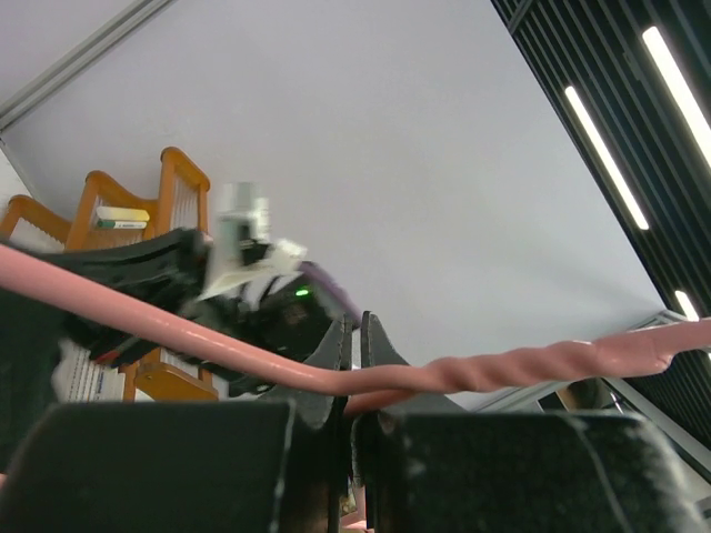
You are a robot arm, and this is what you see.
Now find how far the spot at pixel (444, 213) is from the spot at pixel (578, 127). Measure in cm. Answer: roughly 267.0 cm
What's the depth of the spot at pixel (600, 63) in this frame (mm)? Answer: roughly 2448 mm
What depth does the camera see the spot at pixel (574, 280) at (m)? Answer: roughly 0.816 m
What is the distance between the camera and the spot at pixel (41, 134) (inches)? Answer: roughly 35.1 in
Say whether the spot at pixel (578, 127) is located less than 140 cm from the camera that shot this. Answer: no
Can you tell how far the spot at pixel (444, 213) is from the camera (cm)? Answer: roughly 82.5 cm
